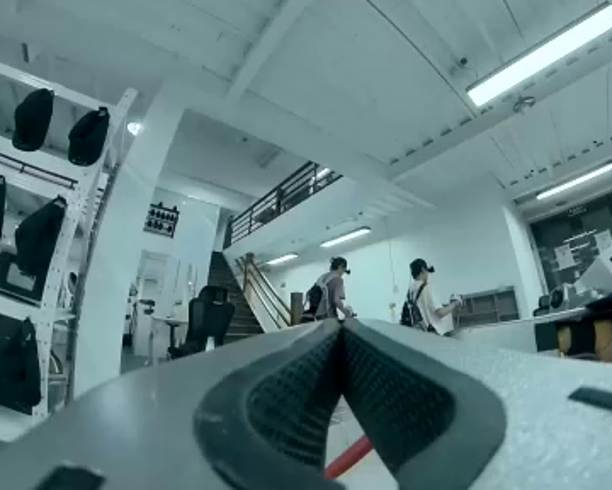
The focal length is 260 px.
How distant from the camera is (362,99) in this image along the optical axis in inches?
77.16

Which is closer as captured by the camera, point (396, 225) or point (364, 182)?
point (364, 182)

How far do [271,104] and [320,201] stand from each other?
1.84 meters

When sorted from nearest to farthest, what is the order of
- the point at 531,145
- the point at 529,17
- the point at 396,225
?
the point at 529,17 → the point at 531,145 → the point at 396,225

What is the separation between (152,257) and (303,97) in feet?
16.43

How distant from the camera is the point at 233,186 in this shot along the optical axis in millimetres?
5714

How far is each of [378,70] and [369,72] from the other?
0.07 meters

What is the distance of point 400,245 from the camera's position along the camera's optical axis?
391.0cm

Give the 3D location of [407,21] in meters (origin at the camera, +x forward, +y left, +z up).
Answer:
(1.238, -0.661, 1.486)

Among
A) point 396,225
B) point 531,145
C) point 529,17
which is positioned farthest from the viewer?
point 396,225

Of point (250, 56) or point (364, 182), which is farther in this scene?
point (364, 182)

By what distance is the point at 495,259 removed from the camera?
2.77 metres

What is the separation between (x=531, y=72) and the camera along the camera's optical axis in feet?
3.42

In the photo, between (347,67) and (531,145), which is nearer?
(347,67)

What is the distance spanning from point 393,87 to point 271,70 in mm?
1029

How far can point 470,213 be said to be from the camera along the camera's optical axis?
3098mm

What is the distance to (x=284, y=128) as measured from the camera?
2.14 metres

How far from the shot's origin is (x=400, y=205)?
3856 millimetres

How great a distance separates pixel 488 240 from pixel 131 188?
12.128 feet

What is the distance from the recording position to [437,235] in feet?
11.28

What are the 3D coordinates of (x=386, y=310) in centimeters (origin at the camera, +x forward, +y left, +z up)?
(389.7, -123.0, -104.4)

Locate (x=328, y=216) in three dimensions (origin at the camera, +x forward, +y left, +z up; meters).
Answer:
(4.188, -0.374, 0.455)

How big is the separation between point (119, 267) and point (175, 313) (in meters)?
2.02
